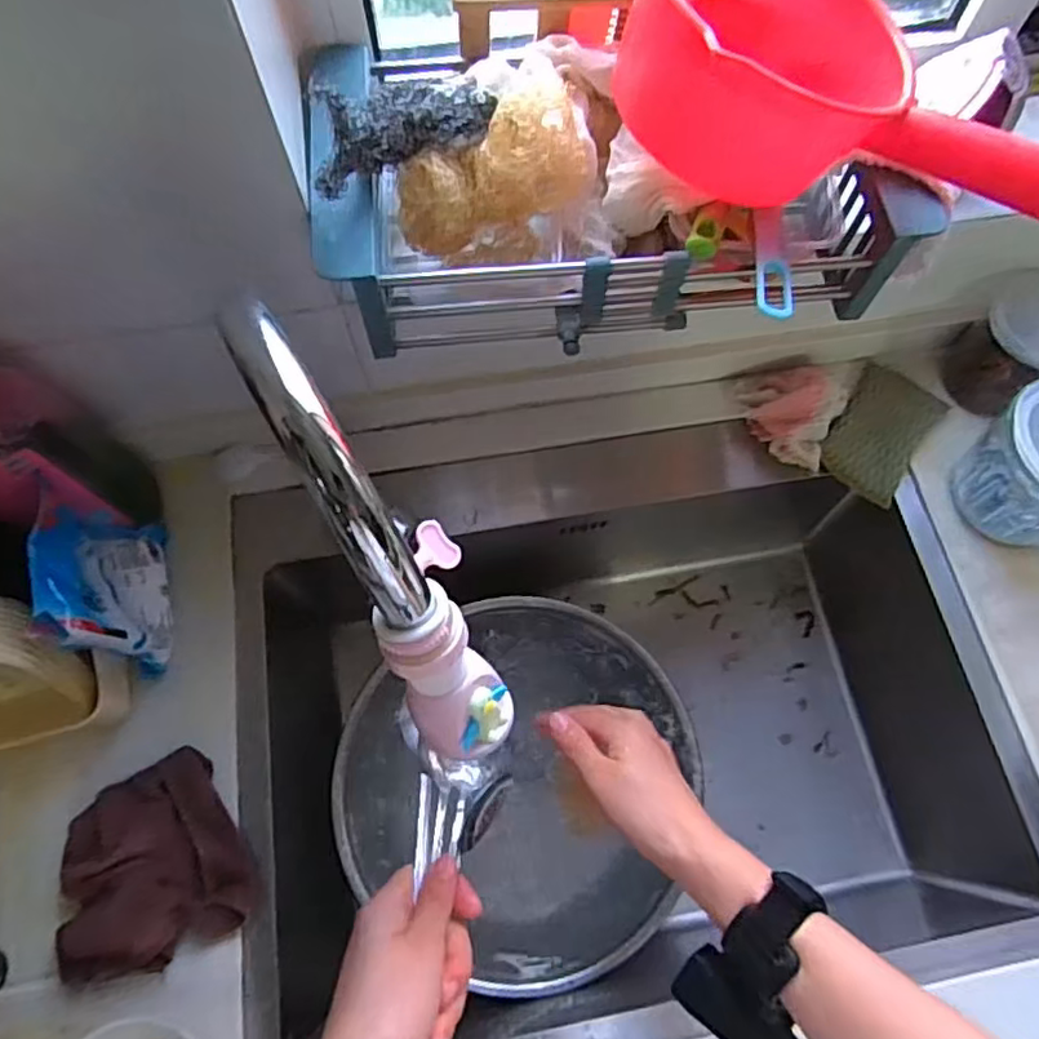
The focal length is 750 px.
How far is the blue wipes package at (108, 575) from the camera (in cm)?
54.2
